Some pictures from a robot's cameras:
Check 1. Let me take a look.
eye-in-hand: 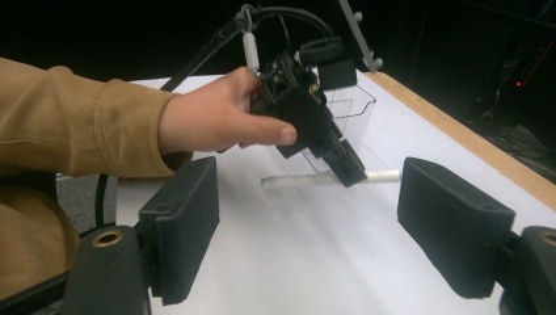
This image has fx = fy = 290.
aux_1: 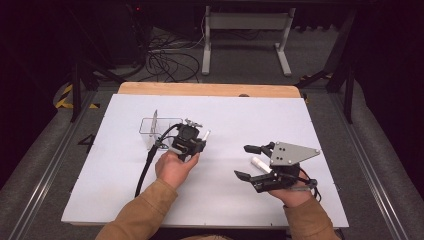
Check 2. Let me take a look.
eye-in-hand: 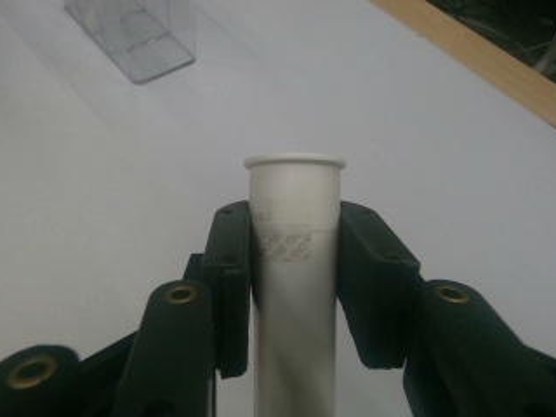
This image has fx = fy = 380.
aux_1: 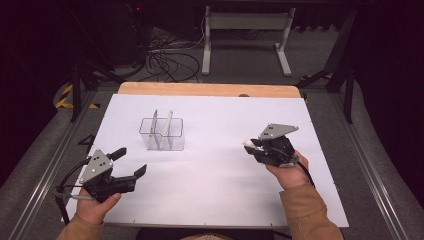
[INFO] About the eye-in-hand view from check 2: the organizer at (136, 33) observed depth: 25.9cm
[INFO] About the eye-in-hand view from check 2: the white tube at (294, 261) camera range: 8.1cm
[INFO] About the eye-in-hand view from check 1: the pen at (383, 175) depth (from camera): 28.9cm
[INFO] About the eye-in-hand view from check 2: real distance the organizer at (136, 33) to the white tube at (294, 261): 24.5cm
